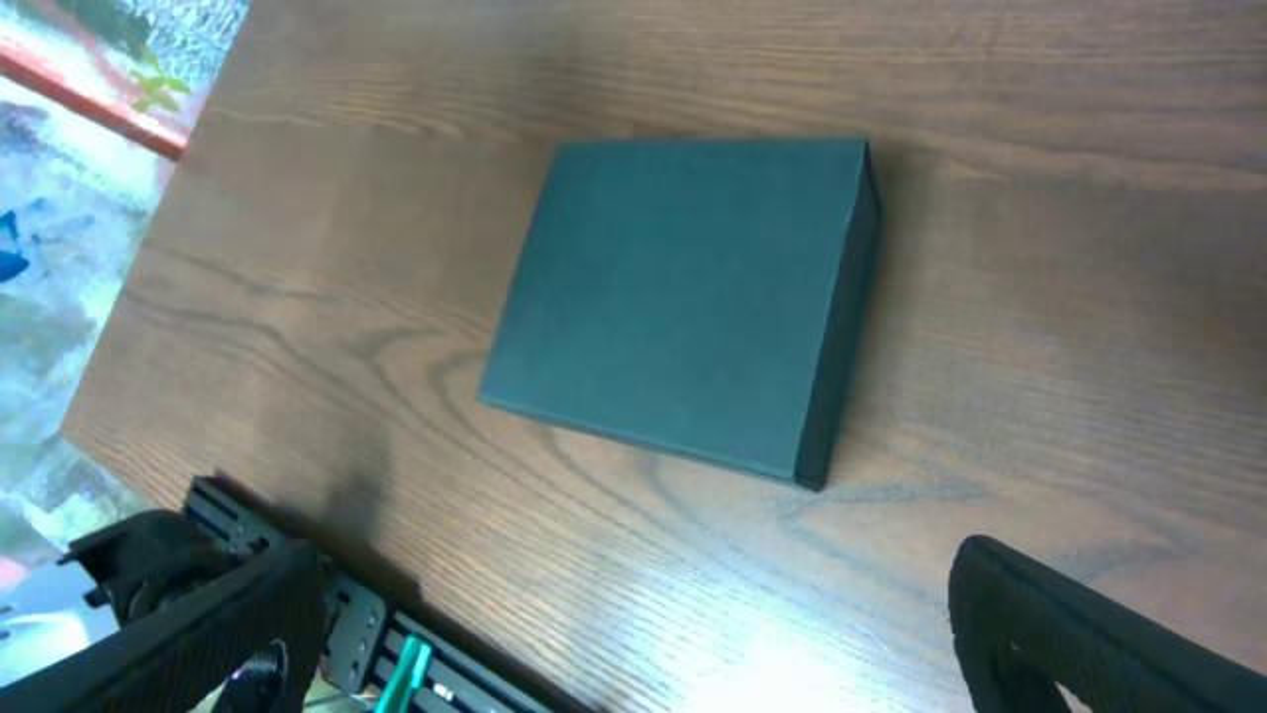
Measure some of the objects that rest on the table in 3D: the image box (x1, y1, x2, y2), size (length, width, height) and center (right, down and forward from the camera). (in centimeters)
dark green box: [481, 139, 881, 489]; [20.0, 17.9, 8.4]; [3.4, -3.0, 40.0] cm

